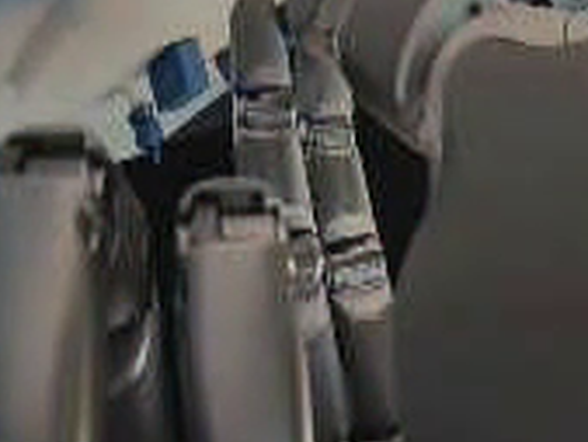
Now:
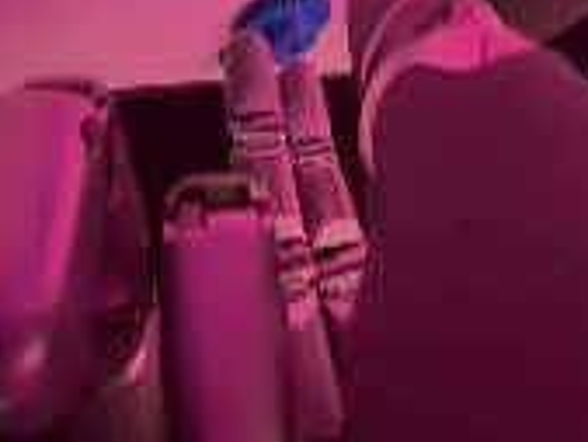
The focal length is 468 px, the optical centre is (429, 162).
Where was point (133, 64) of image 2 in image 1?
out of view
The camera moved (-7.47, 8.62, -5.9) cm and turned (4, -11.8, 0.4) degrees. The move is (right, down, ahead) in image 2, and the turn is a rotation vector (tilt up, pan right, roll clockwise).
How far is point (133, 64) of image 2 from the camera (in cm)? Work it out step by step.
Match in image 1: out of view, so can't triangulate
Depth by eye: about 23.1 cm
